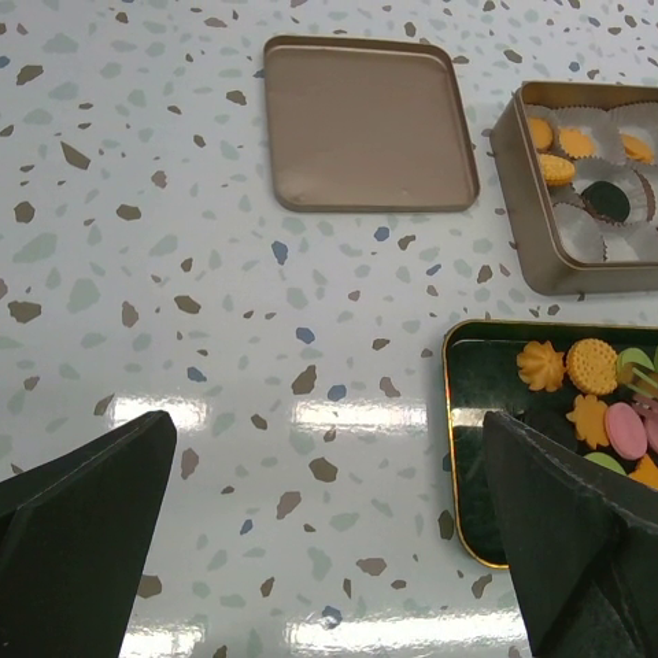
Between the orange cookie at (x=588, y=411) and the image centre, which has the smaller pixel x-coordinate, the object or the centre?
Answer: the centre
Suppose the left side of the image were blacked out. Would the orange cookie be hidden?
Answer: no
